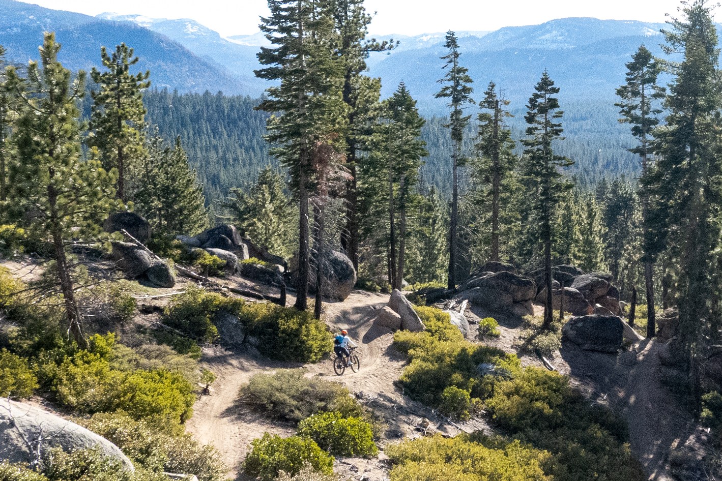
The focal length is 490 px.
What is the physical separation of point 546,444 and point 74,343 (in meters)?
17.0

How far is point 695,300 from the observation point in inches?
1010

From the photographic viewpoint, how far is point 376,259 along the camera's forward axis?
4363 cm

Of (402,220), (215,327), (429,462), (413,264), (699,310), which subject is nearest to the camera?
(429,462)

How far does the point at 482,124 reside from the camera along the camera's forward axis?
1528 inches

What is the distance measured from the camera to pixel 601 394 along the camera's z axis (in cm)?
2647

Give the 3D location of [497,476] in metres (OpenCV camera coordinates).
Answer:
(4.01, 6.92, 14.26)

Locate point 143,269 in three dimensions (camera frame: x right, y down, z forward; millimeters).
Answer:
(-10699, 1438, 23953)

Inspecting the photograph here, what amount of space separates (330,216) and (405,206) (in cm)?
1235

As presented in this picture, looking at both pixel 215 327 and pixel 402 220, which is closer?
pixel 215 327

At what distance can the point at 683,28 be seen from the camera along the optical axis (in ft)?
96.9

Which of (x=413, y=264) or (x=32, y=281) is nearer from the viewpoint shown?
(x=32, y=281)

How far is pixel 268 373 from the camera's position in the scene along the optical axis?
1883 centimetres

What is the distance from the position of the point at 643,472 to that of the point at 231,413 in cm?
1629

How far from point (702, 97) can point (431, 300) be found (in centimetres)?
2134

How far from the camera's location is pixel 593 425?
2129 centimetres

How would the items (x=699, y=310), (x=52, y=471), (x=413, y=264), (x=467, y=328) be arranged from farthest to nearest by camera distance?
(x=413, y=264) → (x=467, y=328) → (x=699, y=310) → (x=52, y=471)

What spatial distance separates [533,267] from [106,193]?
38.8 meters

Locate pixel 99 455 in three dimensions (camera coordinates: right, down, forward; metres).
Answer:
(-5.07, 4.17, 9.45)

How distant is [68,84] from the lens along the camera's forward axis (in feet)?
46.4

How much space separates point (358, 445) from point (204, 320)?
9547 mm

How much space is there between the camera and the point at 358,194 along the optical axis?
127ft
